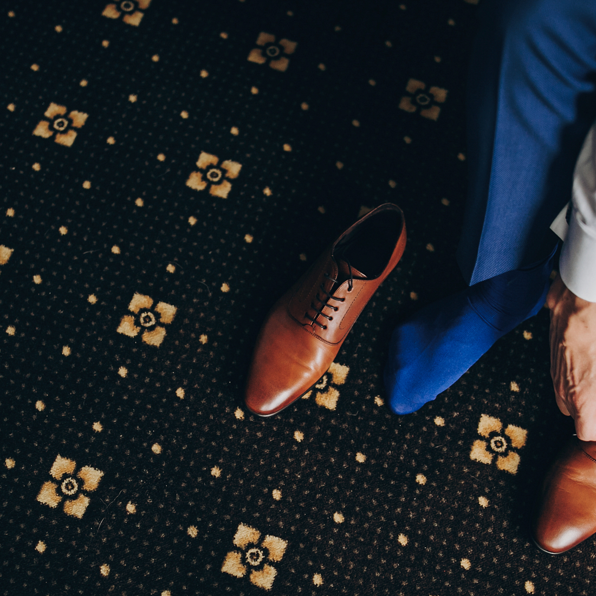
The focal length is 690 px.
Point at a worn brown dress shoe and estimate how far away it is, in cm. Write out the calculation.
Pixel: (322, 310)
Edges: (248, 409), (398, 208)
Apparent size = √((398 − 248)² + (409 − 208)²) = 251 px
Real size ≈ 31.6 cm
Distance from the camera = focal length × real size / apparent size = 690 × 31.6 / 251 = 86.9 cm
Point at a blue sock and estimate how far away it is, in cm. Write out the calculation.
Pixel: (458, 335)
Edges: (386, 389), (555, 259)
Apparent size = √((555 − 386)² + (389 − 259)²) = 213 px
Real size ≈ 26.4 cm
Distance from the camera = focal length × real size / apparent size = 690 × 26.4 / 213 = 85.5 cm
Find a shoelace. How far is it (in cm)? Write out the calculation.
Pixel: (329, 298)
Edges: (312, 324), (348, 261)
Apparent size = √((348 − 312)² + (324 − 261)²) = 73 px
Real size ≈ 9.0 cm
Distance from the camera = focal length × real size / apparent size = 690 × 9.0 / 73 = 85.1 cm
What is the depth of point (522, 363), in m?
0.918
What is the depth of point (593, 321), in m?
0.713
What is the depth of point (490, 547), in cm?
85.1
